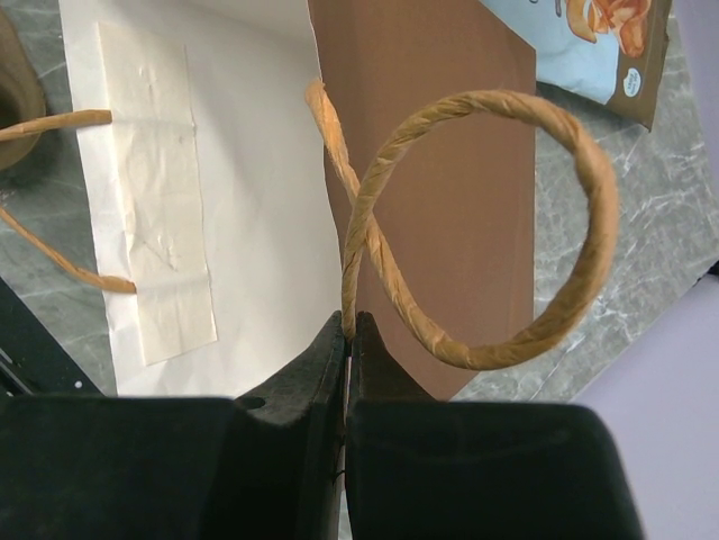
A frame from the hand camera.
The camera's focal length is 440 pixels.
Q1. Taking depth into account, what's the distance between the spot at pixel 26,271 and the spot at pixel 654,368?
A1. 66.7 centimeters

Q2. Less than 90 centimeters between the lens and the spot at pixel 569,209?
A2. yes

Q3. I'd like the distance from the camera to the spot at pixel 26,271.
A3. The depth is 29.1 centimeters.

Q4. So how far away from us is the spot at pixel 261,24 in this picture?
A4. The depth is 33.1 centimeters.

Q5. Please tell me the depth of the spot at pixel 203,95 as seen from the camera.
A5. It's roughly 32.1 centimeters from the lens.

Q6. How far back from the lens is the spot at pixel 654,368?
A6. About 56.3 centimeters from the camera.

